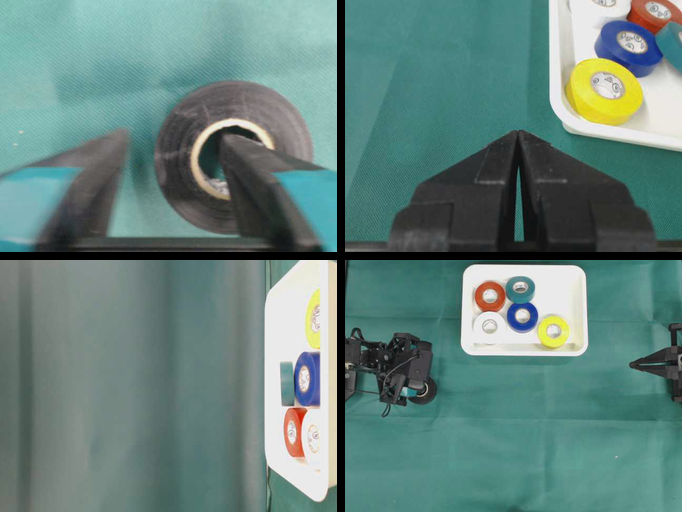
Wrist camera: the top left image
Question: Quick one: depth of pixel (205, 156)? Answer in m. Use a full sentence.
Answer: Relative to the camera, pixel (205, 156) sits at a depth of 0.167 meters.

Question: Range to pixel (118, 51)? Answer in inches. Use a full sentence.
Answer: Pixel (118, 51) lies at roughly 6.2 inches from the camera.

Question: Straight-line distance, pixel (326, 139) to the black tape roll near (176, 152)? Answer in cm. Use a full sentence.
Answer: The 3D distance between pixel (326, 139) and the black tape roll near (176, 152) comes to 7.1 centimeters.

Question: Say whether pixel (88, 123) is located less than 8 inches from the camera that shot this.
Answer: Yep.

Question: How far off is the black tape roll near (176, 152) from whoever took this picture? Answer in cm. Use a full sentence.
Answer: The estimated depth of the black tape roll near (176, 152) from the camera is 15.4 centimeters.

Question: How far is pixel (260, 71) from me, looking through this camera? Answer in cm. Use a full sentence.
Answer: Pixel (260, 71) has a depth from the camera of 15.4 centimeters.

